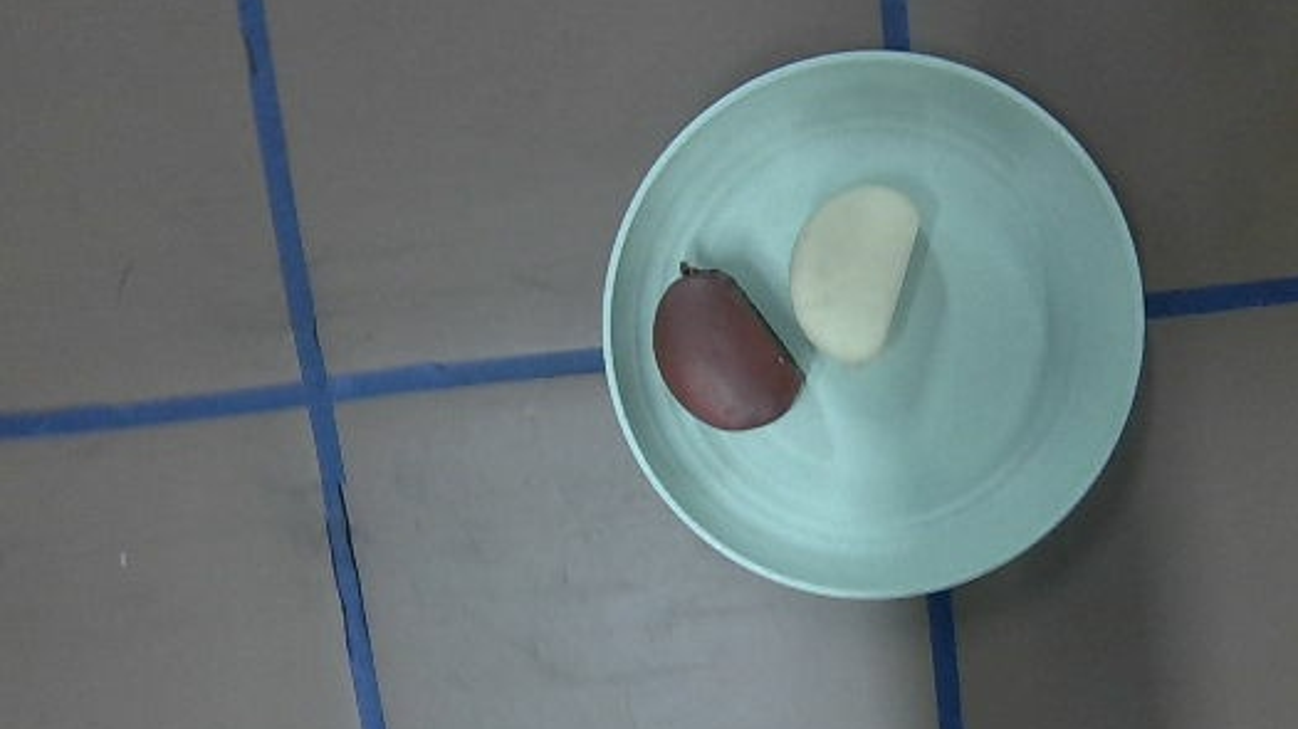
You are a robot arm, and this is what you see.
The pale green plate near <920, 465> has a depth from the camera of 451 millimetres.
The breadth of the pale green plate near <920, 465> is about 197 millimetres.
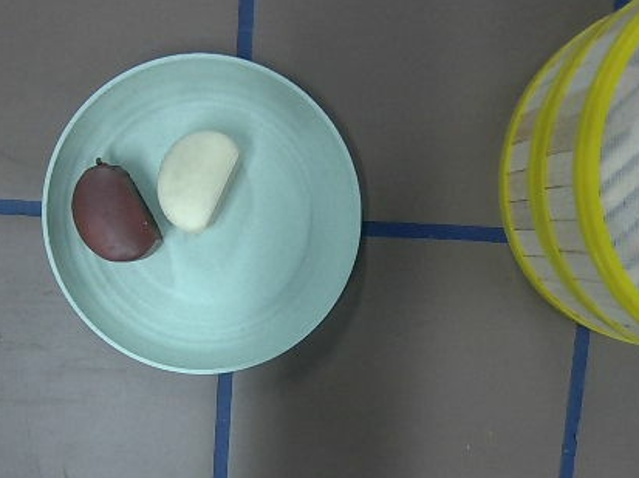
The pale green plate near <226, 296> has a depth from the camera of 476 millimetres.
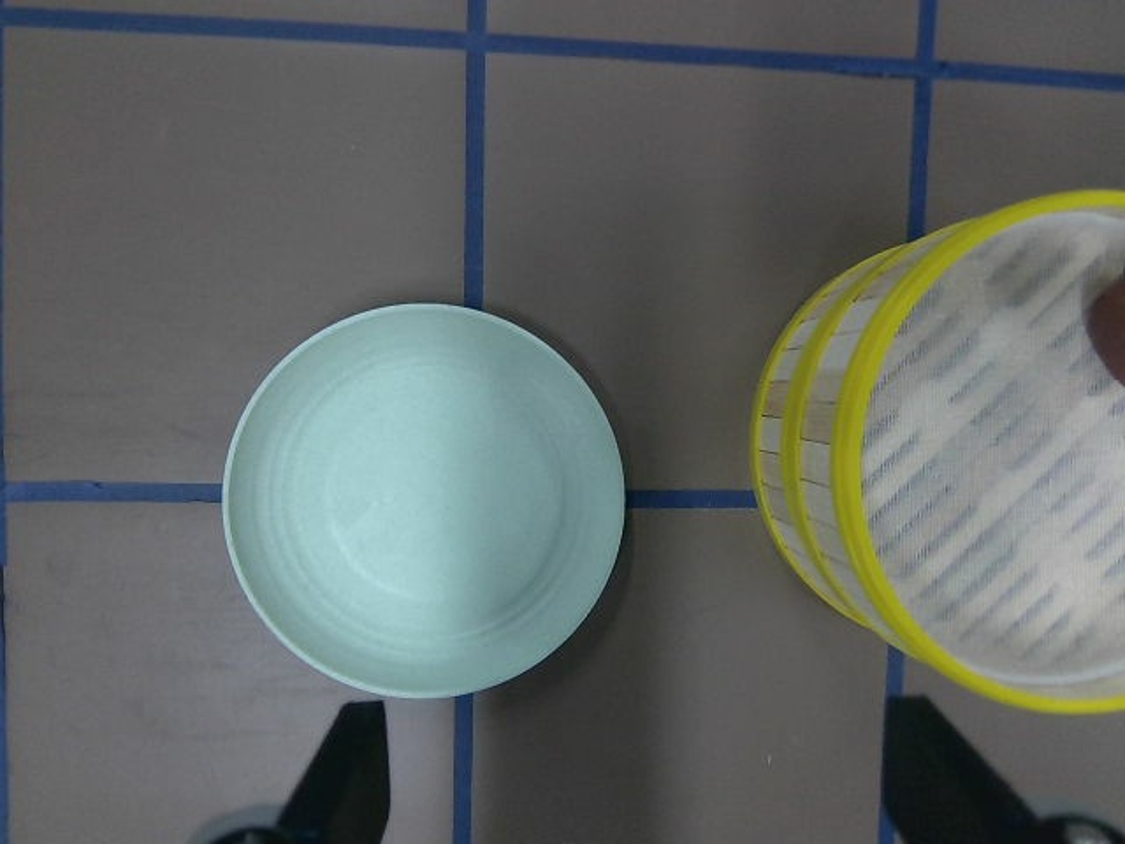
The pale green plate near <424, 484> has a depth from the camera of 431 millimetres.
